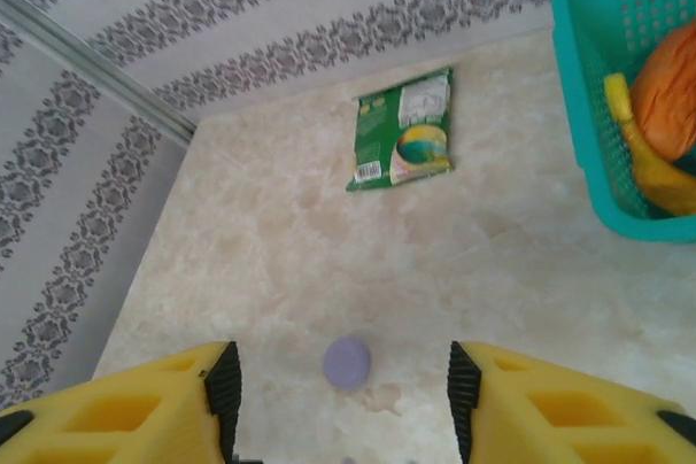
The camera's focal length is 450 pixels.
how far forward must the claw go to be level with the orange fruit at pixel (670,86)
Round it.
27 cm
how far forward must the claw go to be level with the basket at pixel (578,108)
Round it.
26 cm
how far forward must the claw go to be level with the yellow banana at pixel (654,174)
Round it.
24 cm
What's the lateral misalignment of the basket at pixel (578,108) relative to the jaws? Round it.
Right: 18 cm
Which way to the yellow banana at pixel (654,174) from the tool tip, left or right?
Right
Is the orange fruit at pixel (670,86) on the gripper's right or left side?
Right
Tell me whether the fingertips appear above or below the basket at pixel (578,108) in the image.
Below
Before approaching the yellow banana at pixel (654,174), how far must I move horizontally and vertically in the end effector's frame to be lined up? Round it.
Right: 23 cm, down: 6 cm
